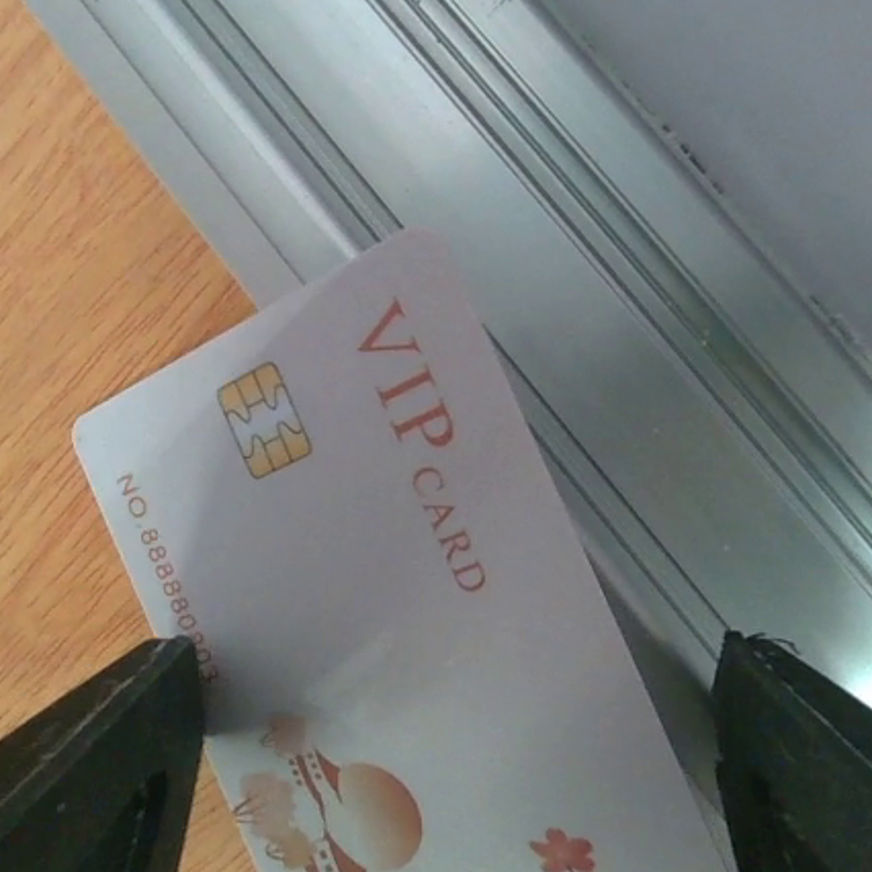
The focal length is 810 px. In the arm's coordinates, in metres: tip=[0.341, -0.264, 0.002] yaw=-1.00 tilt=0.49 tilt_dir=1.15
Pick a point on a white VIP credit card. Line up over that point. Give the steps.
White VIP credit card: at (326, 494)
Where the gripper would land: (451, 701)
Gap right in the image ≈ -0.010 m
Gap up in the image ≈ 0.025 m
Image right, in the arm's axes = (cos(yaw), sin(yaw)) = (cos(-1.00), sin(-1.00)) = (0.540, -0.841)
Image up, in the arm's axes = (-sin(yaw), cos(yaw)) = (0.841, 0.540)
Move = gap right * image right + gap up * image up = -0.010 * (0.540, -0.841) + 0.025 * (0.841, 0.540) = (0.016, 0.022) m
Target = tip + move = (0.341, -0.264) + (0.016, 0.022) = (0.357, -0.242) m
Distance to move = sqrt(0.016^2 + 0.022^2) = 0.027 m
Already lined up (within 0.02 m)? 0.027 >= 0.02, so no
